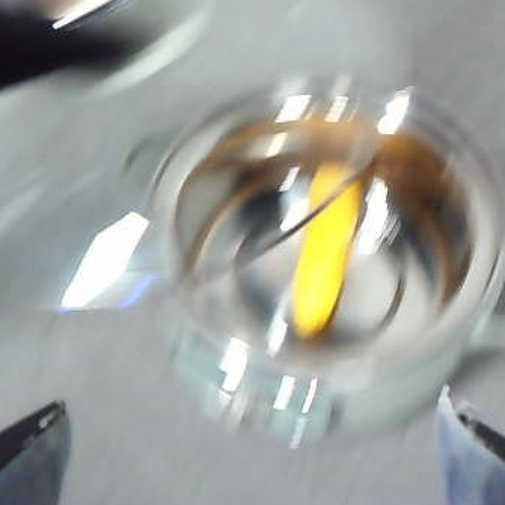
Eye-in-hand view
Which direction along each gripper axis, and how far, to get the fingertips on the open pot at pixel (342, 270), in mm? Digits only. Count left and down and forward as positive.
-59, 96, 354
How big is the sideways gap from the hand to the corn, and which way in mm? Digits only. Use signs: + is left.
-44
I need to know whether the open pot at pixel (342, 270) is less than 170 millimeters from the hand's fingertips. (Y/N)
N.
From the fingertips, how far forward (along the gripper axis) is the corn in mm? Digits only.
353
